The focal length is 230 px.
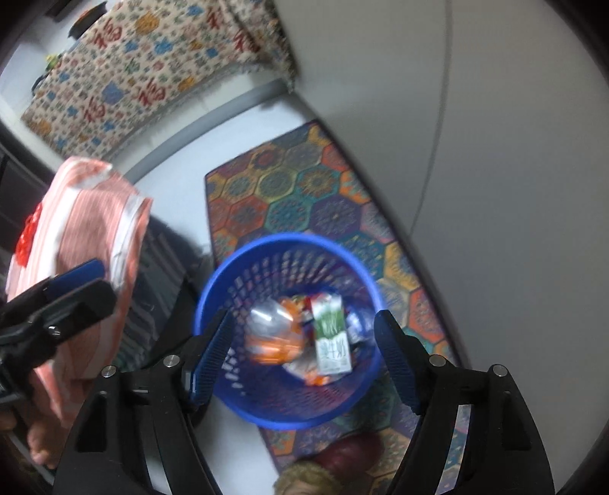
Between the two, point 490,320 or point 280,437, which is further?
point 280,437

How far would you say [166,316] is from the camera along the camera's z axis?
0.41 m

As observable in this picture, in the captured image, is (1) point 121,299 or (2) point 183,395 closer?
(2) point 183,395

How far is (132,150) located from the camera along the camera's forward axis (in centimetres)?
79.1

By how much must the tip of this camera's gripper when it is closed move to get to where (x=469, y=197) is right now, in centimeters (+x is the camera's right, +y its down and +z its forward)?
(17.2, -9.3, 6.2)

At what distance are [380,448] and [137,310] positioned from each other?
1.781 feet

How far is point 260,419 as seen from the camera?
220 mm

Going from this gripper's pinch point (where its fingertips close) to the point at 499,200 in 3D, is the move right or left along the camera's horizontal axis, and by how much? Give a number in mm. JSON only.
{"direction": "right", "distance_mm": 172}

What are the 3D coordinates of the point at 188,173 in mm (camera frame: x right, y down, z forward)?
(-455, -322, 831)

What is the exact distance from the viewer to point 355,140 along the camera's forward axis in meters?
0.45

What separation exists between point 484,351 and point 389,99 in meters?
0.38

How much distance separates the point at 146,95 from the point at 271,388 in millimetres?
1024

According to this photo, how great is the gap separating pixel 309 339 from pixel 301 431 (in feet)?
0.77

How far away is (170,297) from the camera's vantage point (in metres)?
0.44

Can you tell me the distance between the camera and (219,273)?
1.016 ft

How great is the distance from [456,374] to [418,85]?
245 mm

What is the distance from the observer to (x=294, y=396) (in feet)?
1.12

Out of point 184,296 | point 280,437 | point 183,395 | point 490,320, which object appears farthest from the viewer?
point 184,296

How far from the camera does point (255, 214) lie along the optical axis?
65.2 cm

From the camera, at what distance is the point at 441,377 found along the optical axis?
0.06m

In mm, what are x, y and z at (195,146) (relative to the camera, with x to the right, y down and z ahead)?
(-476, -476, 901)

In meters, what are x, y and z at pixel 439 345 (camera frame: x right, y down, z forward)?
(0.294, 0.197, 0.409)

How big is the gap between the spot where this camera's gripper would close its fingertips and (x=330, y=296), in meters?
0.32

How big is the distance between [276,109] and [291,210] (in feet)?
1.75

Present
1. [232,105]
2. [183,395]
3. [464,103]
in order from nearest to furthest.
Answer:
[183,395] → [464,103] → [232,105]

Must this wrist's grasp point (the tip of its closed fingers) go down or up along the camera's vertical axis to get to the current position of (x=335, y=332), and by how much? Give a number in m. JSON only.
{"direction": "down", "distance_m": 0.108}
